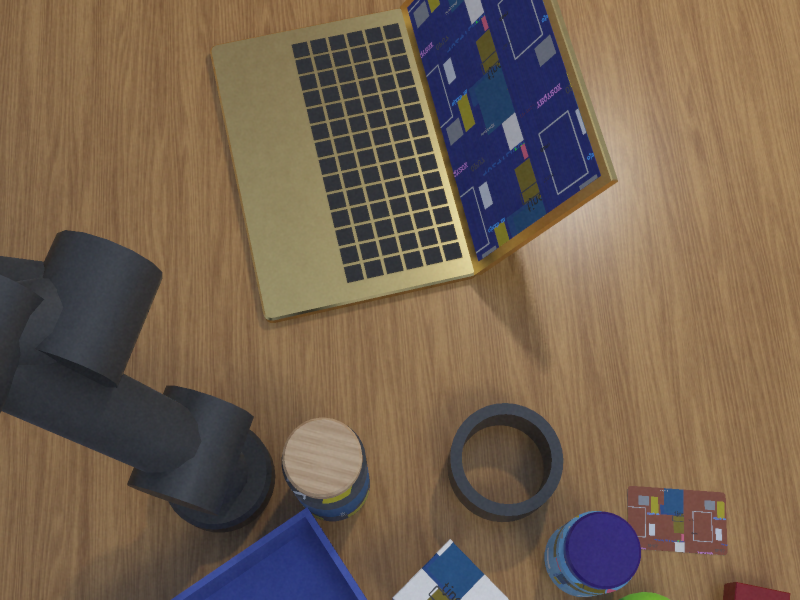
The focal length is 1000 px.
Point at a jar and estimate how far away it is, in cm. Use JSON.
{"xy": [593, 554], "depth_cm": 76.0}
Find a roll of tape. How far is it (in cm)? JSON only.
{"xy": [528, 427], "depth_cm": 87.0}
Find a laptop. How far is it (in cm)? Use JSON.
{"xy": [405, 147], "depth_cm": 97.2}
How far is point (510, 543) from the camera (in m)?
0.865
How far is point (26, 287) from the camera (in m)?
0.573
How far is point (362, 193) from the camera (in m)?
0.956
